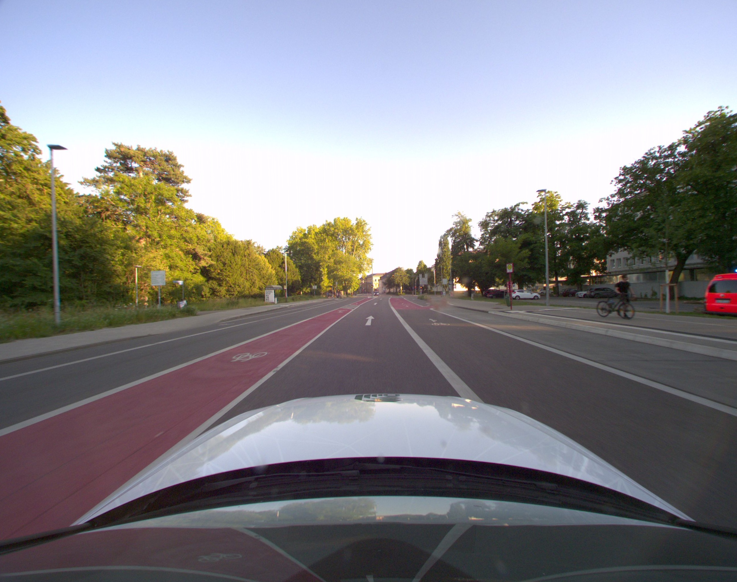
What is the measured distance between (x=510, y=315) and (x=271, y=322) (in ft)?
44.8

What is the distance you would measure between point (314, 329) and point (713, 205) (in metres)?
36.0

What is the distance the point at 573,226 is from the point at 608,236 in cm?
2043

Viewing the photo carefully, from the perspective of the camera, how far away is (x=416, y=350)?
684 cm

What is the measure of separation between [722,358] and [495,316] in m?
9.92

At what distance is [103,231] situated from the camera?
937 inches

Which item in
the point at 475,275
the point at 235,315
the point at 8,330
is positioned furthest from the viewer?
the point at 475,275

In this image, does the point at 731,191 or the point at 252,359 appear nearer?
the point at 252,359

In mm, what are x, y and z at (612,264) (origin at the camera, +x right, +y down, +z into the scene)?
(49520, -5115, 57158)

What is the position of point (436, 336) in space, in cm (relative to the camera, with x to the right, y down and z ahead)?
(203, 150, 893)

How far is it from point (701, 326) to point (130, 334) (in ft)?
71.2

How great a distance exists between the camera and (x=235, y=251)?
67.3m

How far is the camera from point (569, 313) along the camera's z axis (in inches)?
549

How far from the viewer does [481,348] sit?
7030 millimetres

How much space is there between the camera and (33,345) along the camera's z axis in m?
9.57

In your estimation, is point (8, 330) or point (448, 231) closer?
point (8, 330)

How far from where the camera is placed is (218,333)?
11435mm

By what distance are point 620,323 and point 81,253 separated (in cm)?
3532

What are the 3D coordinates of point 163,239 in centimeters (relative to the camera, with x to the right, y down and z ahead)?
(-2478, -581, 3243)

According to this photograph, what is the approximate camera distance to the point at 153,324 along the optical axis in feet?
52.9

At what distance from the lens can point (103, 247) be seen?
2318cm

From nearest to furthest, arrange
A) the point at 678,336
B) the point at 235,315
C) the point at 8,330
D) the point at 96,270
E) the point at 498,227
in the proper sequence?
the point at 678,336 < the point at 8,330 < the point at 235,315 < the point at 96,270 < the point at 498,227

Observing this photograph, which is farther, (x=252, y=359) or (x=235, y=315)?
(x=235, y=315)
